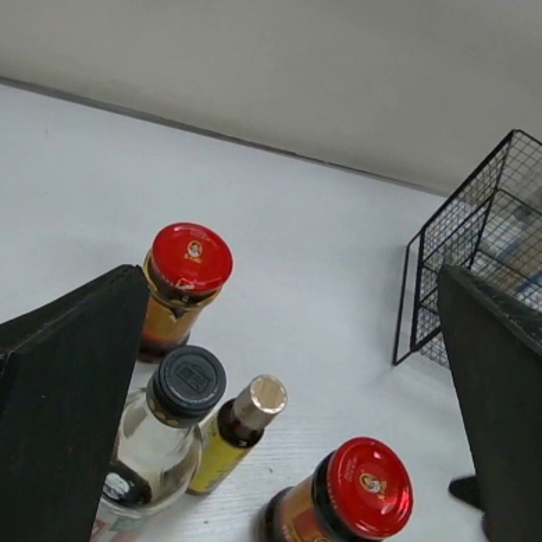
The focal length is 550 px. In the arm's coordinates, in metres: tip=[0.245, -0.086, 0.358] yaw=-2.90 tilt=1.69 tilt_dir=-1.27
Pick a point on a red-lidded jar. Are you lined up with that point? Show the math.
Red-lidded jar: pixel (356, 499)
Going straight down, the gripper lands at: (122, 508)
Gap right in the picture ≈ 0.152 m
Gap up in the picture ≈ 0.036 m
Picture right, in the arm's axes = (cos(yaw), sin(yaw)) = (cos(-2.90), sin(-2.90)) = (-0.971, -0.239)
Picture up, in the arm's axes = (-sin(yaw), cos(yaw)) = (0.239, -0.971)
Move = gap right × picture right + gap up × picture up = 0.152 × (-0.971, -0.239) + 0.036 × (0.239, -0.971) = (-0.139, -0.071) m
Goal = tip + move = (0.245, -0.086) + (-0.139, -0.071) = (0.106, -0.157) m
Length of the move = √((-0.139)² + (-0.071)²) = 0.156 m
Lined up (within 0.02 m)? 0.156 ≥ 0.02, so no
